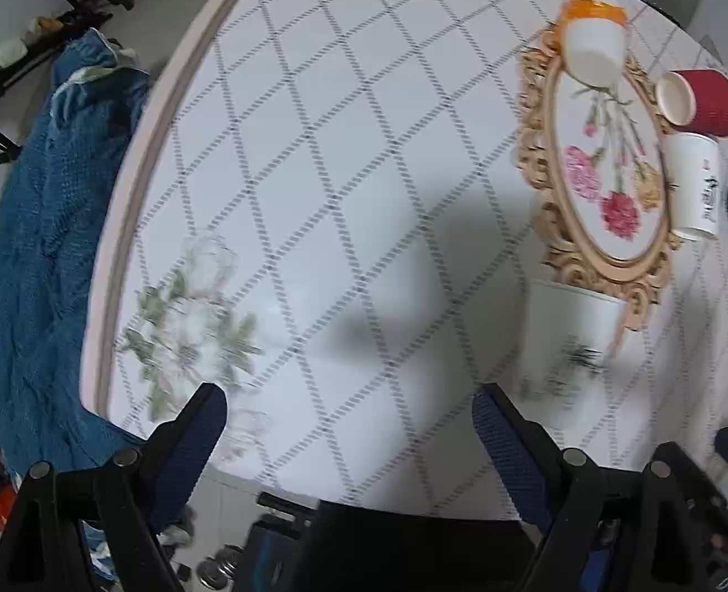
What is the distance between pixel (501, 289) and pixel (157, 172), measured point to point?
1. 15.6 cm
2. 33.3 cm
2
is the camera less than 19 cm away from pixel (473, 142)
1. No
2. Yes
1
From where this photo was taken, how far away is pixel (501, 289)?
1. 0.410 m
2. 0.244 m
2
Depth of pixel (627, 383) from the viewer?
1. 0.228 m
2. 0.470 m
1
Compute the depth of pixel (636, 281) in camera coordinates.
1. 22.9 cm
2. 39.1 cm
1
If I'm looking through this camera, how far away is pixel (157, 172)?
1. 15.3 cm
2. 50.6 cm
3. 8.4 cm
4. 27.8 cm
4
